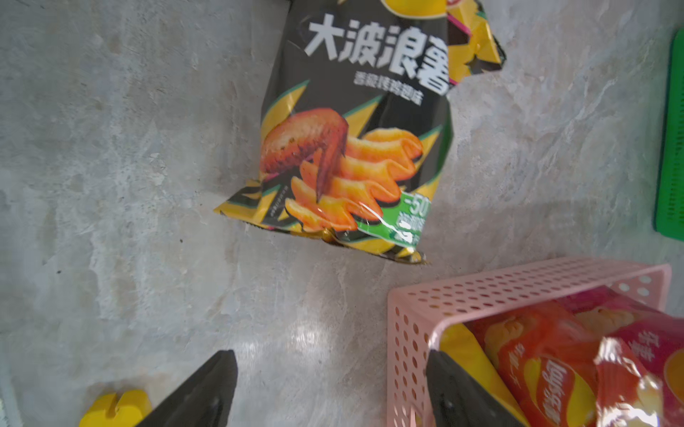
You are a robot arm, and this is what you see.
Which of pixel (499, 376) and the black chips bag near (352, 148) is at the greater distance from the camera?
pixel (499, 376)
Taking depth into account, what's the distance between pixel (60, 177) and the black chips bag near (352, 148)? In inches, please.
7.8 in
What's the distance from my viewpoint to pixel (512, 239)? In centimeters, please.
30.7 cm
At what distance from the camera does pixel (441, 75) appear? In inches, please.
5.5 in
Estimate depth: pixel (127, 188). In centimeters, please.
17.5 cm
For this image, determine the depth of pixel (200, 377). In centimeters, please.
7.6 cm
